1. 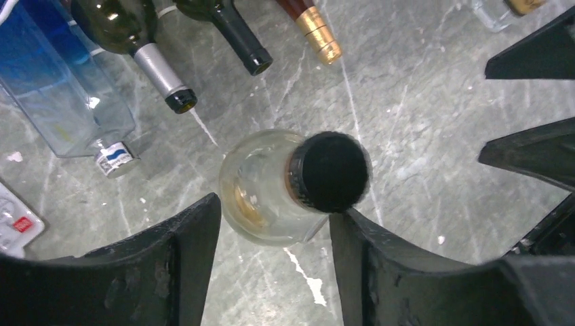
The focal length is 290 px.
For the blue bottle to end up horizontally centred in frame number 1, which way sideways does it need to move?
right
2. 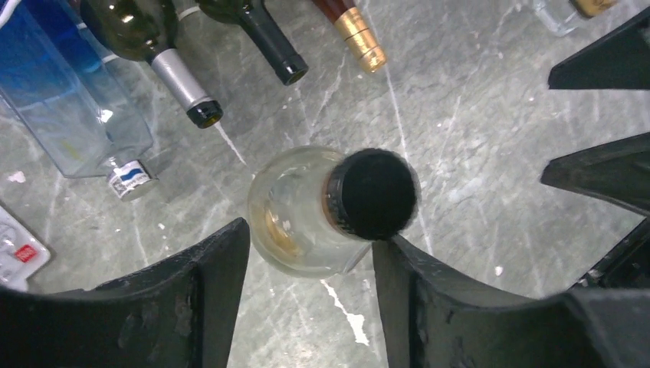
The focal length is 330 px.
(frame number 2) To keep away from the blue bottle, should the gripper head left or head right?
right
